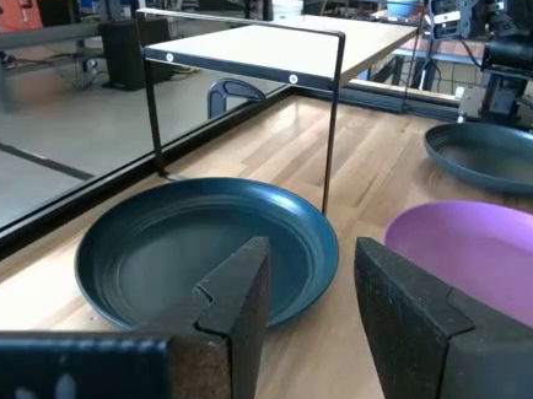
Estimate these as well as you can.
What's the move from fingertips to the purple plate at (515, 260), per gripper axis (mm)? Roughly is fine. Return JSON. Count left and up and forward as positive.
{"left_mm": -199, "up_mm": -128, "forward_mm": 214}
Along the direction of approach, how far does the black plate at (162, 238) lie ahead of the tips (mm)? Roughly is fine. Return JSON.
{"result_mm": 217}
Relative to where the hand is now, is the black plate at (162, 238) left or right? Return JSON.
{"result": "left"}
